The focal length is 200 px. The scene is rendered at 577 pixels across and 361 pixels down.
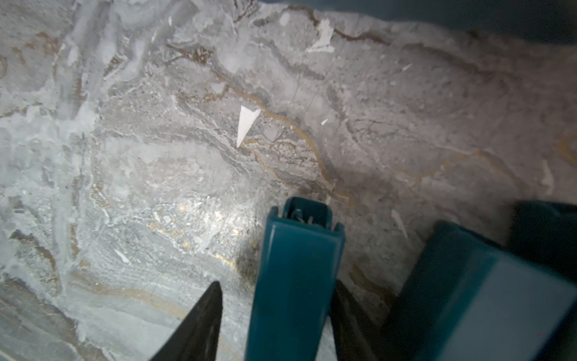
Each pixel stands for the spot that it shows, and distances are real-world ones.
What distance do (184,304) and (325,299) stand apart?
95 millimetres

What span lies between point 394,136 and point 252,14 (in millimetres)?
84

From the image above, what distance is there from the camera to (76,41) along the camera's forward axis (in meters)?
0.12

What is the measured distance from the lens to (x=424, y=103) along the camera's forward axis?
0.09 meters

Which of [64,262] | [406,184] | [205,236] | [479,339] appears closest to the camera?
[479,339]

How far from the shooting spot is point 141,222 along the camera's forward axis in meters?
0.12

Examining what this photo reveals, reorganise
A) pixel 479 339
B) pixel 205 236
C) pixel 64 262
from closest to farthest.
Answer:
1. pixel 479 339
2. pixel 205 236
3. pixel 64 262

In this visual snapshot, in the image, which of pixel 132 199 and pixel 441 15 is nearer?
pixel 441 15

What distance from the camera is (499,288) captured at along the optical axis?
2.39 inches

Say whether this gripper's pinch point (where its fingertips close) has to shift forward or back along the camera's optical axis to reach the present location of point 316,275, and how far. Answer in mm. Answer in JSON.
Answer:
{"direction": "back", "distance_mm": 25}

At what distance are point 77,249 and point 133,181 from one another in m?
0.07

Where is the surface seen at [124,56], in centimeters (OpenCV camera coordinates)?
(-8.5, -6.3, 11.3)

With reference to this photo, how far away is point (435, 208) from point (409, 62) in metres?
0.06

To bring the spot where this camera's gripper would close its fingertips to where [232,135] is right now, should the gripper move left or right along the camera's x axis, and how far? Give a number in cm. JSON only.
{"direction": "left", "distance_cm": 2.4}

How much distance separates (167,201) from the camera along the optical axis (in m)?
0.12

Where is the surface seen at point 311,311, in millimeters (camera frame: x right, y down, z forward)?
(12, 45, 72)

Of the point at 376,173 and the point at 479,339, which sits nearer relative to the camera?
the point at 479,339

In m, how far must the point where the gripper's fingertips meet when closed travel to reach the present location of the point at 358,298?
0.04

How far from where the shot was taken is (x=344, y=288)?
0.09 metres

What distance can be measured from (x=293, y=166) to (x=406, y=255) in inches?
2.59

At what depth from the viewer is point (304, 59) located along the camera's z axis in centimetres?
9.3

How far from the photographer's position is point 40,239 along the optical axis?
14.3cm

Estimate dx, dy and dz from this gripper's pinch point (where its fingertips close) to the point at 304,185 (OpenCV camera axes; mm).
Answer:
(13, -47, 5)

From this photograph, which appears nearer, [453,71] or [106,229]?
[453,71]

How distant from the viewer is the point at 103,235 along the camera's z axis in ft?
0.43

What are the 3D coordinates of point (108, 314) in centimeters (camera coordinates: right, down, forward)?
(-11.6, 8.7, 13.8)
